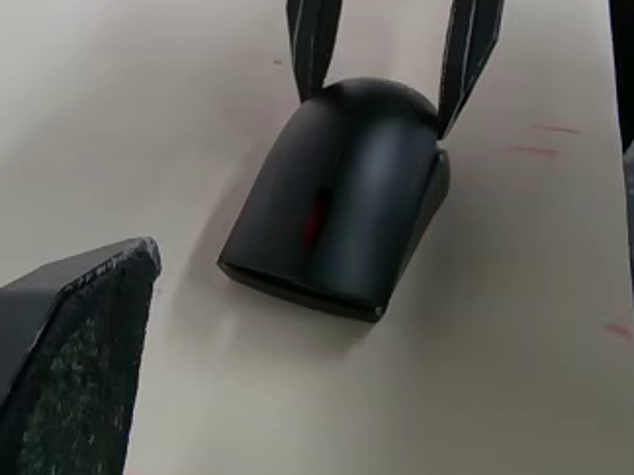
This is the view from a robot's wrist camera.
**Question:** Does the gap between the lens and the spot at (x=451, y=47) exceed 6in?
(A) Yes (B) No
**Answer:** (A) Yes

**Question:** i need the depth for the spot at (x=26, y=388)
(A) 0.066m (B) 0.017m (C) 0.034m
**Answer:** (A) 0.066m

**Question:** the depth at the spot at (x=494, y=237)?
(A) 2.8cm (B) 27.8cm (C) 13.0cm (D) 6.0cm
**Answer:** (B) 27.8cm

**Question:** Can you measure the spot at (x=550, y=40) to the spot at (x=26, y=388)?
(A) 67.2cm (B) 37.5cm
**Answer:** (B) 37.5cm

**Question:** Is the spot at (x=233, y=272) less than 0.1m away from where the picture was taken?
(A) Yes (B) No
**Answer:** (B) No

